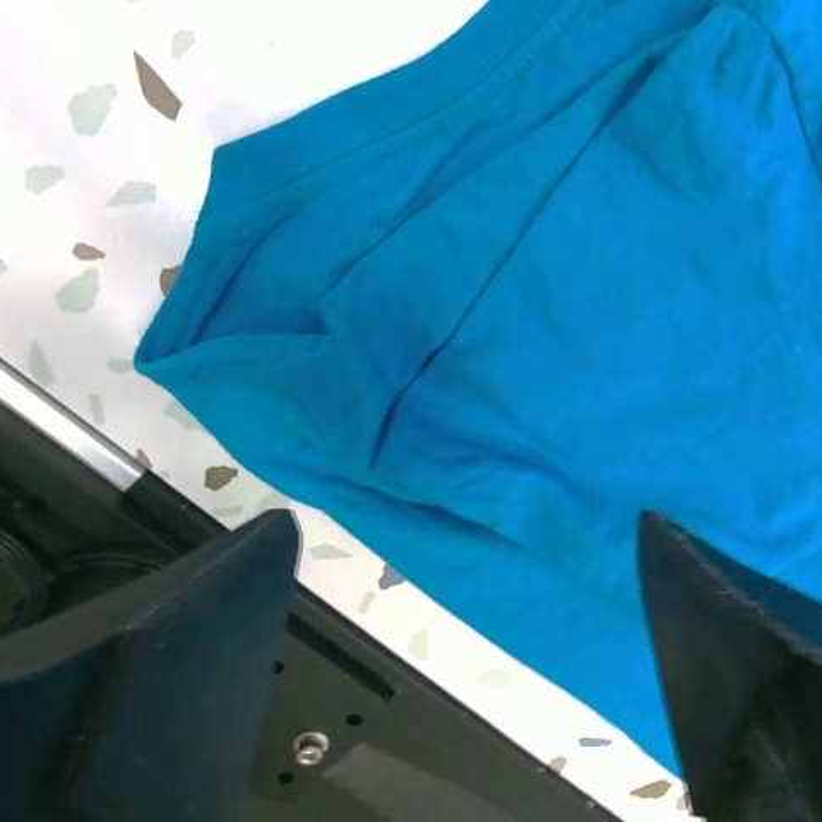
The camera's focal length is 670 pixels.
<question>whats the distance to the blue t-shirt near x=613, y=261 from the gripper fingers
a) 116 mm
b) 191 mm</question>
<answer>a</answer>
